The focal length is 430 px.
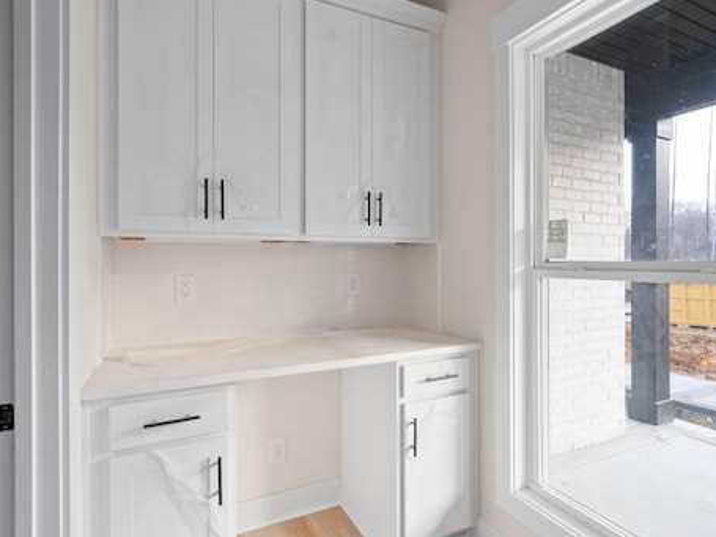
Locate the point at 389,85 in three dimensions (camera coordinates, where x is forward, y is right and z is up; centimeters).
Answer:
(199, 15, 85)

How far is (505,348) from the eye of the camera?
174 cm

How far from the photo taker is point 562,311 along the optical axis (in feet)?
5.52

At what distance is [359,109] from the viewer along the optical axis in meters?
1.93

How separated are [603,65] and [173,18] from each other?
62.3 inches

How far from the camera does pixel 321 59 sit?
1843mm

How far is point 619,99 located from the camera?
144 centimetres

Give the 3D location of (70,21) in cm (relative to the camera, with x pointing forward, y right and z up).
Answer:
(112, -72, 63)

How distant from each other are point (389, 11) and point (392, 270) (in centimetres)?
128

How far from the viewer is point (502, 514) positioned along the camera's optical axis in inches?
70.3

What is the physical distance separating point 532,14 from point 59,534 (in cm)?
218

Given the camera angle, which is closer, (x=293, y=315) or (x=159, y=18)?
(x=159, y=18)

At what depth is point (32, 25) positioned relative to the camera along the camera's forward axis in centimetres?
108

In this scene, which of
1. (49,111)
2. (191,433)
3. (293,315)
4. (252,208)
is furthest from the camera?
(293,315)

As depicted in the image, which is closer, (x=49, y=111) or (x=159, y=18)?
(x=49, y=111)

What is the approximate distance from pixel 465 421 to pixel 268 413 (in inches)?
37.1

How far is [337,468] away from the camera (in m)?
2.28

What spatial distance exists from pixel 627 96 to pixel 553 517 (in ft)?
5.01

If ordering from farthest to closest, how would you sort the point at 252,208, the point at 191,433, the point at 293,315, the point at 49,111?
the point at 293,315 > the point at 252,208 > the point at 191,433 > the point at 49,111

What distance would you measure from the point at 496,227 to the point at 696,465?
1.03 m

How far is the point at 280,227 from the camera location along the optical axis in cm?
179

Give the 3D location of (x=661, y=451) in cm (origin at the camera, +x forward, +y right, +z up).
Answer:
(137, 100, -60)

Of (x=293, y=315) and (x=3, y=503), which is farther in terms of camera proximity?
(x=293, y=315)
